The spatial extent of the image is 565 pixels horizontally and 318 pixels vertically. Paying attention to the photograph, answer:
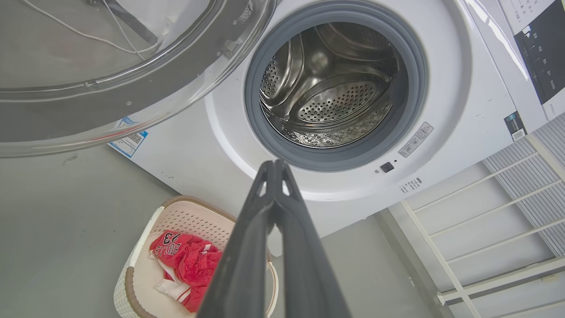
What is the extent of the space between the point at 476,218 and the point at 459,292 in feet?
2.419

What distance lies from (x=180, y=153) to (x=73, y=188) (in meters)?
0.236

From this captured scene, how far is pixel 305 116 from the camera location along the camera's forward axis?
84.5cm

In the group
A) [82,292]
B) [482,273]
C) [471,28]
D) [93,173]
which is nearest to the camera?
[471,28]

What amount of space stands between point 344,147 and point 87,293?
0.604 meters

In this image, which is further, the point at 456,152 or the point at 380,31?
the point at 456,152

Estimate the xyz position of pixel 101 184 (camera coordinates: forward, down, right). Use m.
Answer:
(0.514, 0.060, -0.431)

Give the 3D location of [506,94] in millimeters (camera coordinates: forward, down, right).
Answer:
(382, -115, 398)

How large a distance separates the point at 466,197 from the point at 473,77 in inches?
83.28

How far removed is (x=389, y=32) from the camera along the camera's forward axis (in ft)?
1.183

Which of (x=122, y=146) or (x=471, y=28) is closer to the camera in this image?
(x=471, y=28)

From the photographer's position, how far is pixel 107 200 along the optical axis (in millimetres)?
507

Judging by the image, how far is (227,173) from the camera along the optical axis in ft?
1.802

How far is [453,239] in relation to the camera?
2097mm

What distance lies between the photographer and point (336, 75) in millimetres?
756

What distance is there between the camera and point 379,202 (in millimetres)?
557

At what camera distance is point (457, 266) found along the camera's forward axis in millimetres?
2109

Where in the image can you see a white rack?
(489, 243)

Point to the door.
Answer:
(102, 101)
